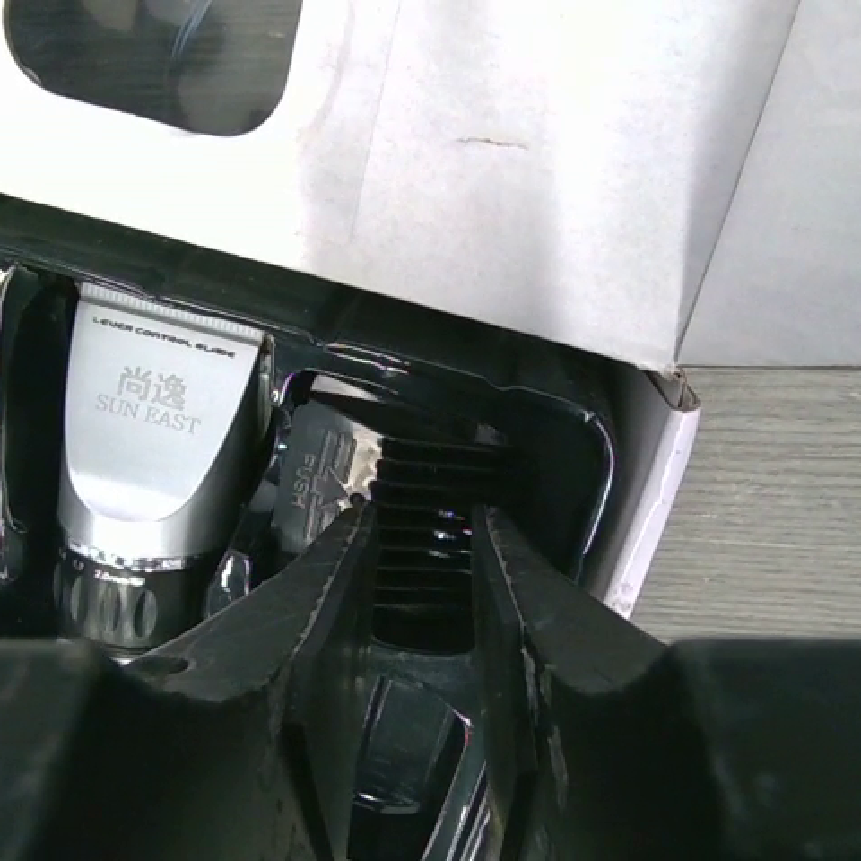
In the camera image, does the clipper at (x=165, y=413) fail to be on the gripper's left?

No.

To move the view from the lid over to the clipper, should the frame pan right or left?

Left.

When packing items in order from the camera's right side to its left side, would the gripper be packed before the lid?

No.

Suppose the image is a map with north at the bottom. Is the clipper north of the lid?

Yes.

